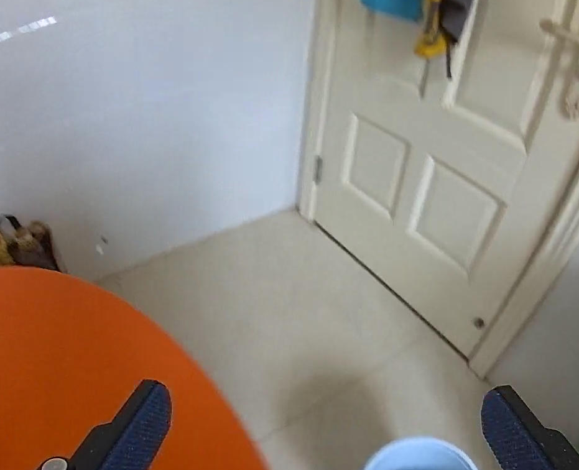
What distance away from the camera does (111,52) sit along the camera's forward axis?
2.495 feet

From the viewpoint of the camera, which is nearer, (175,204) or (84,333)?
(84,333)

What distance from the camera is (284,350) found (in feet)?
3.386

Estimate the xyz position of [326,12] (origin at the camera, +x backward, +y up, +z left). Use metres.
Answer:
(-0.946, 0.620, -0.092)

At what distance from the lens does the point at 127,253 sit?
112.7cm

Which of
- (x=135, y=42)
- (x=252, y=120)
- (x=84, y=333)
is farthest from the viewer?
(x=252, y=120)

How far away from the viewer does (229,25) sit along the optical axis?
86.7 cm

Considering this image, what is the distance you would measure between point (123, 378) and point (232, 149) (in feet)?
3.069

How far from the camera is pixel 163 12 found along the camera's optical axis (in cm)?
76.5

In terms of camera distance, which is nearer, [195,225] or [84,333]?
[84,333]

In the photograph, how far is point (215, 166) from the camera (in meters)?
1.117

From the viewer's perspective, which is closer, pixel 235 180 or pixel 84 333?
pixel 84 333

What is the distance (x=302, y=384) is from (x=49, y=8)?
43.52 inches

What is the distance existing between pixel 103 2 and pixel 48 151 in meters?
0.382

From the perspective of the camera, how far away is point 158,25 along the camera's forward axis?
779 mm

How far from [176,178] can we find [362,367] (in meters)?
0.743

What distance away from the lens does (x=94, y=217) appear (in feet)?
3.260

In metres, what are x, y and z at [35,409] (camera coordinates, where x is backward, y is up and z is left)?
(-0.217, -0.123, 0.190)

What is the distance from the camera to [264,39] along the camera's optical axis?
938 mm

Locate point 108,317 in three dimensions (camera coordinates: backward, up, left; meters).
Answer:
(-0.285, -0.065, 0.148)

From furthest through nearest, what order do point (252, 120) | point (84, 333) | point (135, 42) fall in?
point (252, 120) → point (135, 42) → point (84, 333)

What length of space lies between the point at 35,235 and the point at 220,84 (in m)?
0.634

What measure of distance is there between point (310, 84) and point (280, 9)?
0.868 feet
